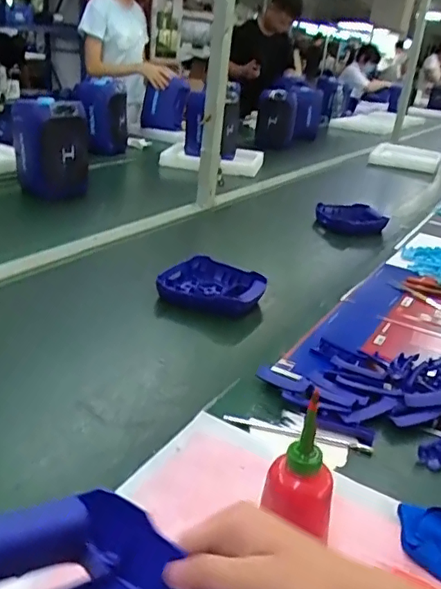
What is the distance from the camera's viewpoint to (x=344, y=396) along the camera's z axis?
2.341 ft

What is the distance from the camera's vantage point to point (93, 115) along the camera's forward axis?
6.350 feet

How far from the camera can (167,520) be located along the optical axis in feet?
1.76

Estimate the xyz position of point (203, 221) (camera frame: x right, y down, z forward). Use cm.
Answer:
(-5.1, -21.5, 157.3)

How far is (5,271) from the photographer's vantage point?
1.07m

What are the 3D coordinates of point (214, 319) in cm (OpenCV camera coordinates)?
(-1.0, 4.6, 99.7)

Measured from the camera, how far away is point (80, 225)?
1645 mm

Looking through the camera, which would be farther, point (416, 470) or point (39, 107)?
point (39, 107)

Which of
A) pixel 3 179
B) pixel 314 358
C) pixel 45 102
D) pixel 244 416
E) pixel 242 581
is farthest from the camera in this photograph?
pixel 3 179

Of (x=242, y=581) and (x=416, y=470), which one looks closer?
(x=242, y=581)

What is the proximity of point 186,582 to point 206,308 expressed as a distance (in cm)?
68.8

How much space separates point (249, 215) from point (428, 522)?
43.39 inches

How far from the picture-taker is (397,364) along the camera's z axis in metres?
0.80

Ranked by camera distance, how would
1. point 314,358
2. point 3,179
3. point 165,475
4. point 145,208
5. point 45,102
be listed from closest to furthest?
point 165,475
point 314,358
point 45,102
point 3,179
point 145,208

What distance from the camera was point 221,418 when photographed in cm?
66.6

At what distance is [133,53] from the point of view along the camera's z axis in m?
2.41

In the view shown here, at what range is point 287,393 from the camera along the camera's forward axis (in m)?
0.71

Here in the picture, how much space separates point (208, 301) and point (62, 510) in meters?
0.65

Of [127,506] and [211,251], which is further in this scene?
[211,251]

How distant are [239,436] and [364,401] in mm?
182

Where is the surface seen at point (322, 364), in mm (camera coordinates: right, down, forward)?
(151, 103, 797)

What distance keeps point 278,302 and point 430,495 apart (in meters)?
0.49

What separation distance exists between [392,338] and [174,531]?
542mm
